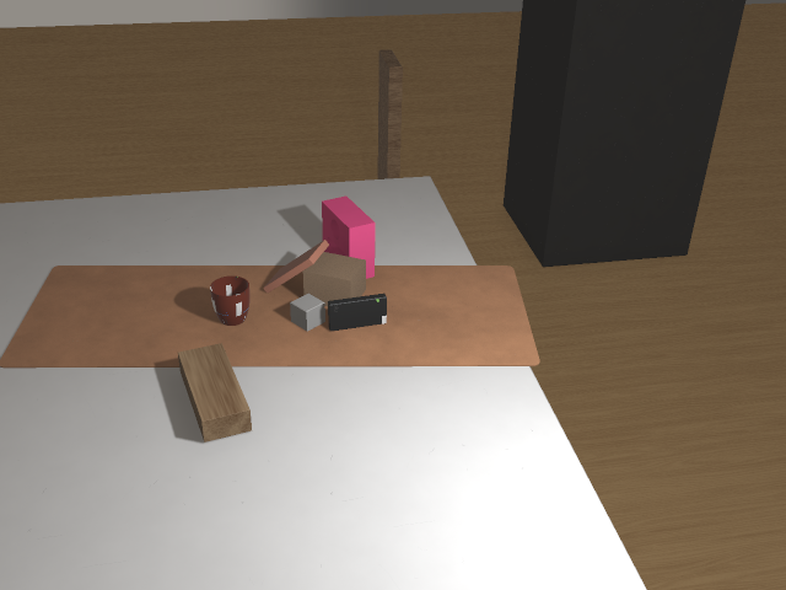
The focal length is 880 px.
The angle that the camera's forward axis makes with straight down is 57°.
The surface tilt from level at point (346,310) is 90°.
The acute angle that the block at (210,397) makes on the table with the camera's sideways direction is 67°.
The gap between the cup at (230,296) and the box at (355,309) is 98 mm.
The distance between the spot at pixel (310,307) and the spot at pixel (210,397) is 193 mm.
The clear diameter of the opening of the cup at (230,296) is 44 mm.
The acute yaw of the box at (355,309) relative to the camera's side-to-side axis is 16°.
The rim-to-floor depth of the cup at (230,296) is 44 mm.
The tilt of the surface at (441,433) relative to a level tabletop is 0°.
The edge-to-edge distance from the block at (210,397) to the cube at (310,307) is 109 mm.
